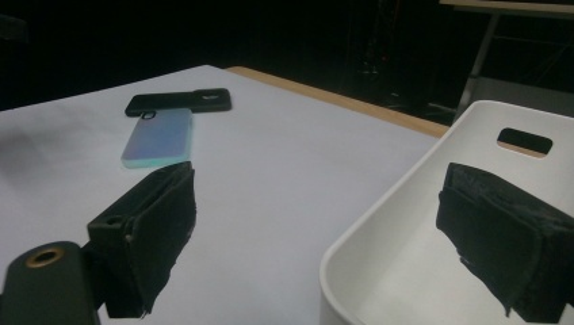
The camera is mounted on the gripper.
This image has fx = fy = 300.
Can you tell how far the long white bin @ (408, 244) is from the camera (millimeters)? 246 millimeters
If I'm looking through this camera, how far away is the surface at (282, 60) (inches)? 63.8 inches
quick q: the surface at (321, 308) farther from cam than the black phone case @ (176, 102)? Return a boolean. False
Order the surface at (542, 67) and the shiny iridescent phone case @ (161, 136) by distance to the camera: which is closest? The shiny iridescent phone case @ (161, 136)
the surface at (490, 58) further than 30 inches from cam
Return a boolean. True
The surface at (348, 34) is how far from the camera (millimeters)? 1446 millimeters
